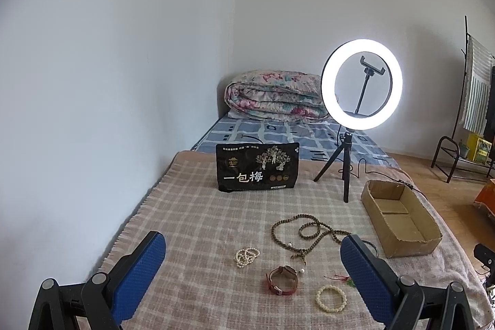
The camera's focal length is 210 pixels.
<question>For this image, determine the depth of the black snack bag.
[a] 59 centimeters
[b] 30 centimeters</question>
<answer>[a] 59 centimeters</answer>
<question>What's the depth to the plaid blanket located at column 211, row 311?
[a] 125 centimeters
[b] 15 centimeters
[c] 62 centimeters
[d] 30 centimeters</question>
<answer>[d] 30 centimeters</answer>
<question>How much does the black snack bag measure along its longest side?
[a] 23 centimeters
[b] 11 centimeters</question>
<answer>[a] 23 centimeters</answer>
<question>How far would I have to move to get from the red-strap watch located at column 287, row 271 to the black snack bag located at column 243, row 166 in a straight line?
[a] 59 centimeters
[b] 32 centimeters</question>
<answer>[b] 32 centimeters</answer>
